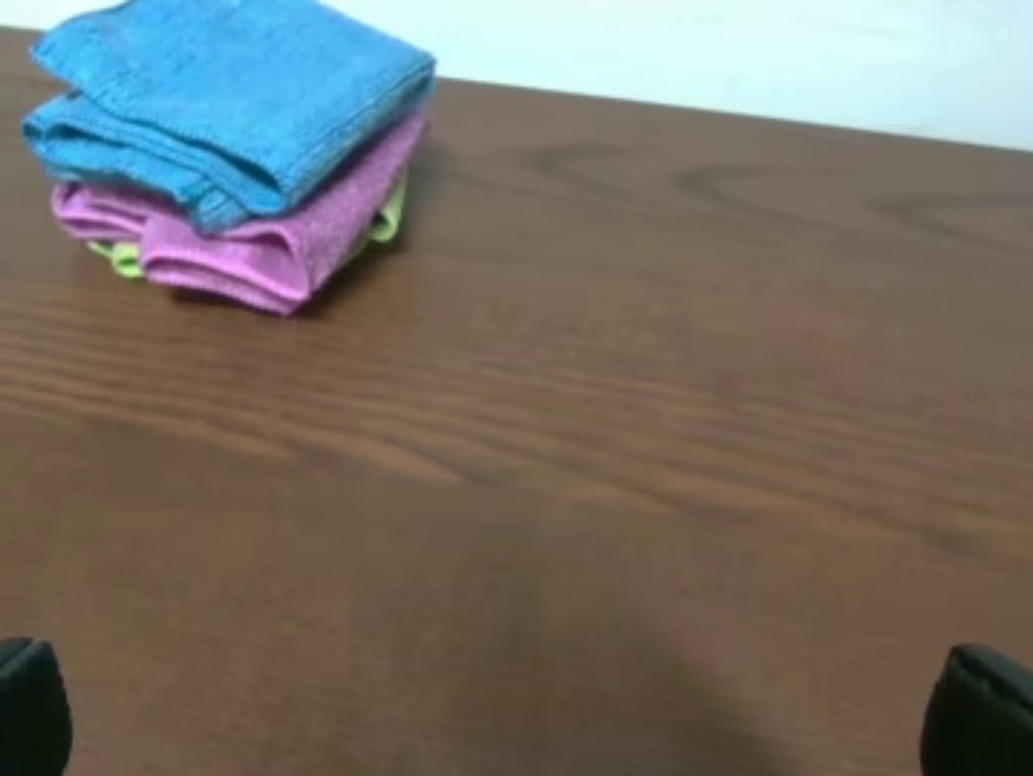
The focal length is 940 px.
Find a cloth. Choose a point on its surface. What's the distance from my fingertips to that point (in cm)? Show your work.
Where the fingertips would meet: pixel (479, 691), depth ≈ 9.5 cm
Cloth: pixel (235, 85), depth ≈ 37.6 cm
Forward = object depth - fingertip depth = 37.6 - 9.5 = 28.1 cm
Right of the fingertips ≈ -10.1 cm
Down from the fingertips ≈ -14.4 cm
Total distance = sqrt(forward^2 + right^2 + down^2) = sqrt(28.1^2 + (-10.1)^2 + (-14.4)^2) = 33.2 cm
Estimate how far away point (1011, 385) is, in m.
0.396
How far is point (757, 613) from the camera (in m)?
0.294
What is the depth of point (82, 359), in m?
0.366
